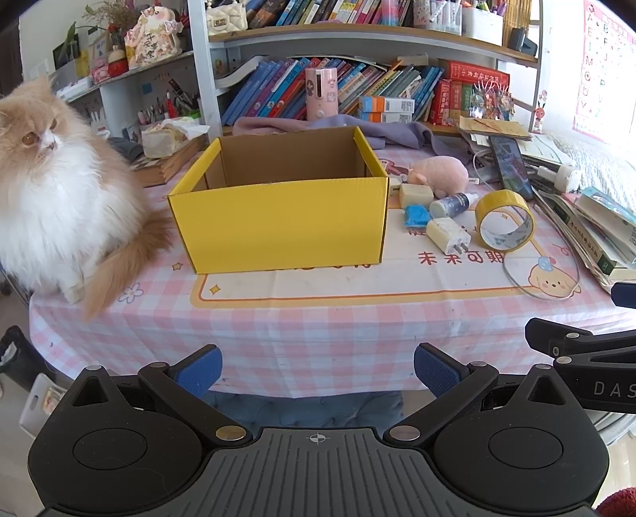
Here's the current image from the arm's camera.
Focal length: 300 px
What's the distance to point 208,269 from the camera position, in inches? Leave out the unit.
14
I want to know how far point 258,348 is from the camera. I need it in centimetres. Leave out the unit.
34
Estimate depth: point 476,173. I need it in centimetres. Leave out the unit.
54
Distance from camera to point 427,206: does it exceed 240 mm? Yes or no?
yes
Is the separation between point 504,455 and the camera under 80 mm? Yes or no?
yes
